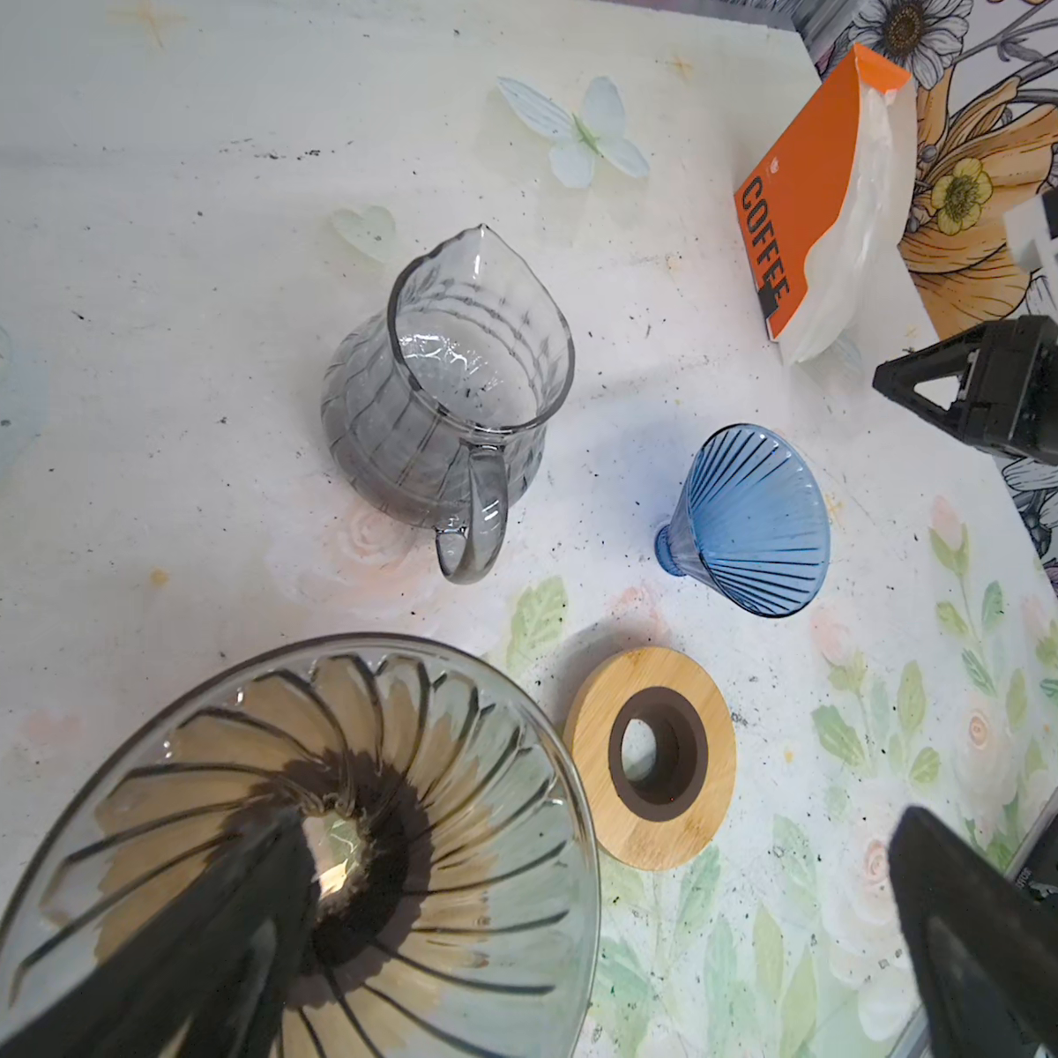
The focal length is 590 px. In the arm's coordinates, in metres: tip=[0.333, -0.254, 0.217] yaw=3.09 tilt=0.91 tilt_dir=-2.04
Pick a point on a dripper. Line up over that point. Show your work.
Dripper: at (438, 733)
Where the gripper would land: (472, 808)
Gap right in the image ≈ -0.012 m
Gap up in the image ≈ 0.017 m
Image right, in the arm's axes = (cos(yaw), sin(yaw)) = (cos(3.09), sin(3.09)) = (-0.999, 0.052)
Image up, in the arm's axes = (-sin(yaw), cos(yaw)) = (-0.052, -0.999)
Move = gap right · image right + gap up · image up = -0.012 · (-0.999, 0.052) + 0.017 · (-0.052, -0.999) = (0.011, -0.018) m
Target = tip + move = (0.333, -0.254) + (0.011, -0.018) = (0.344, -0.272) m
Length of the move = √(0.011² + (-0.018)²) = 0.021 m
Lined up before the move (within 0.02 m)? 0.021 ≥ 0.02, so no
